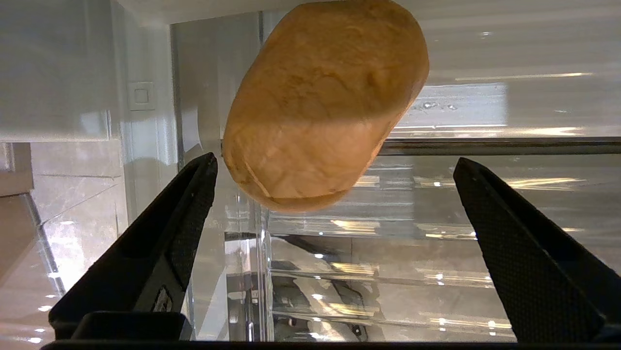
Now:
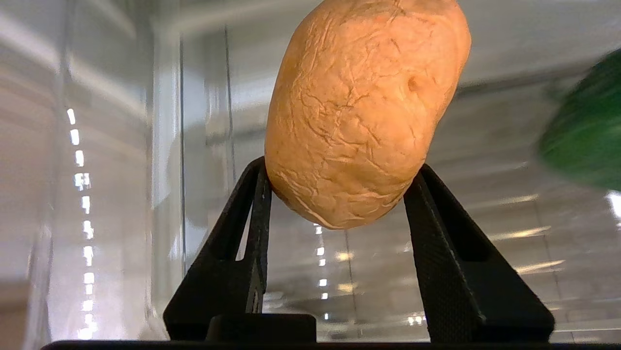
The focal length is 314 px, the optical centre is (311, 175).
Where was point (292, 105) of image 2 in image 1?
moved
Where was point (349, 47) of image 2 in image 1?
moved
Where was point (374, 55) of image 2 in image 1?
moved
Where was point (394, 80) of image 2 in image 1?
moved
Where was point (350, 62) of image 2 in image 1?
moved
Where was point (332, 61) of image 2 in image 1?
moved
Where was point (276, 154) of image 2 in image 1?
moved
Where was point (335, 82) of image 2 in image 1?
moved
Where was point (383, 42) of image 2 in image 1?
moved
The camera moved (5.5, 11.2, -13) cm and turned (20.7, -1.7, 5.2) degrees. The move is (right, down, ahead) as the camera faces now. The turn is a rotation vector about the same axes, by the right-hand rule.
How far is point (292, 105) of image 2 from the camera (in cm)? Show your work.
Same point in image 1: it moved, so can't triangulate
Depth: about 9.1 cm
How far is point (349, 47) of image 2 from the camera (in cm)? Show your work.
Same point in image 1: it moved, so can't triangulate
Depth: about 8.0 cm
